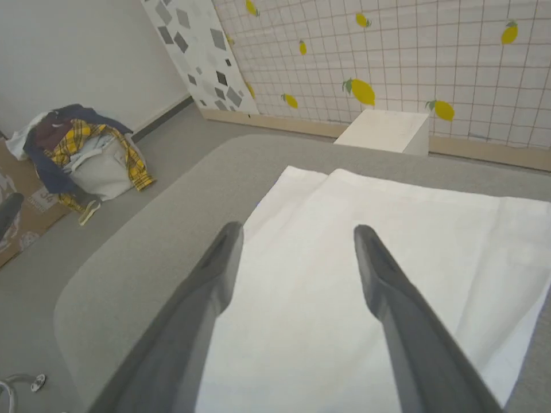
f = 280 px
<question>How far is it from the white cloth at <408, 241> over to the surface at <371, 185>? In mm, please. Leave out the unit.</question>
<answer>103</answer>
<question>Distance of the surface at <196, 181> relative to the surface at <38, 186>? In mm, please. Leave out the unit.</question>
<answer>1378</answer>
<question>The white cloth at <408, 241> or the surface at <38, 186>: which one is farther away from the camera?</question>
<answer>surface at <38, 186></answer>
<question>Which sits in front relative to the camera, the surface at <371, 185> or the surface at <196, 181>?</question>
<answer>surface at <371, 185></answer>
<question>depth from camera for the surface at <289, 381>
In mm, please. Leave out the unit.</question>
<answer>241</answer>
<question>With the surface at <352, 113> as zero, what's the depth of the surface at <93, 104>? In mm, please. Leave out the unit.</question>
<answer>722</answer>
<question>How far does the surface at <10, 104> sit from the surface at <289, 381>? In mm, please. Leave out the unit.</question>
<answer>1973</answer>
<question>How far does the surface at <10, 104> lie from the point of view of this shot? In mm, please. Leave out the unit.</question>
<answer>1467</answer>
